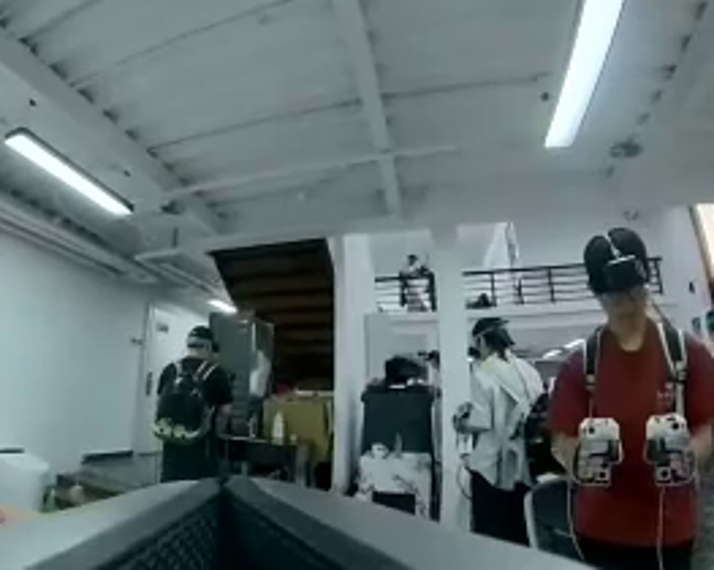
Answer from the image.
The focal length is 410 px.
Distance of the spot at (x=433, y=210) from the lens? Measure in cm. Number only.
341.6
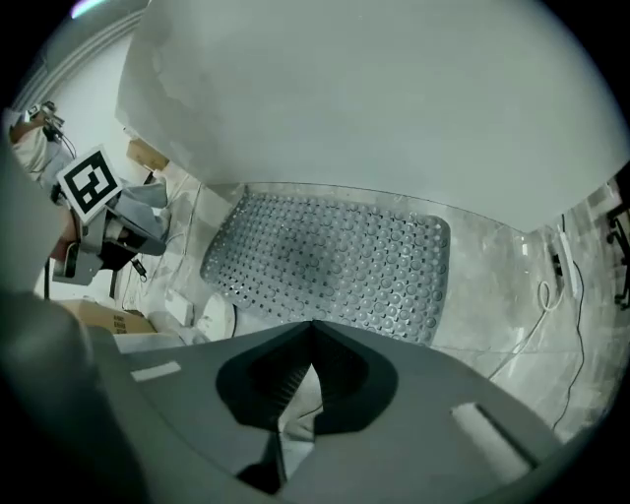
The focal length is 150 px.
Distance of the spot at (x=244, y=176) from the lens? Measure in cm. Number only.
50.2
